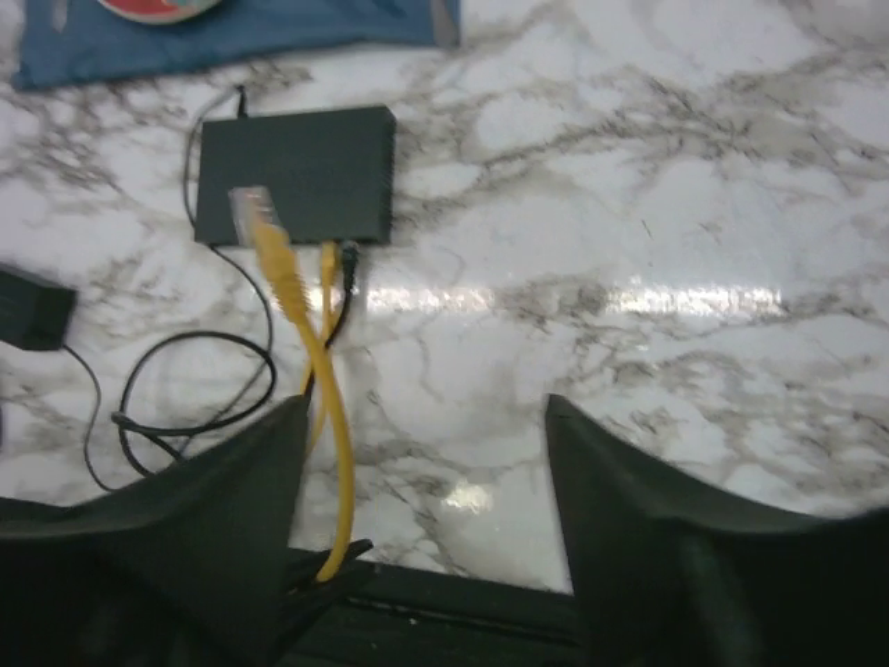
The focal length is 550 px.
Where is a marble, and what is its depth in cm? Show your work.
Location: (643, 186)
Endpoints: (444, 53), (444, 570)
Size in pixels = 570 − 53 = 517 px
True size ≈ 38.6 cm
Distance = focal length × true size / size in pixels = 550 × 38.6 / 517 = 41.1 cm
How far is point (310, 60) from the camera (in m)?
0.441
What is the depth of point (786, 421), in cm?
34.6
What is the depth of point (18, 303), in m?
0.455
